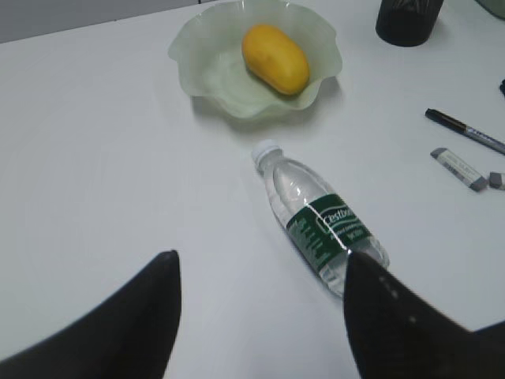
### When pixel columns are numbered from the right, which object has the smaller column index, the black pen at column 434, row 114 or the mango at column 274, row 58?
the black pen

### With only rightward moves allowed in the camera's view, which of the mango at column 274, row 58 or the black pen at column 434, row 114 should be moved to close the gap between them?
the mango

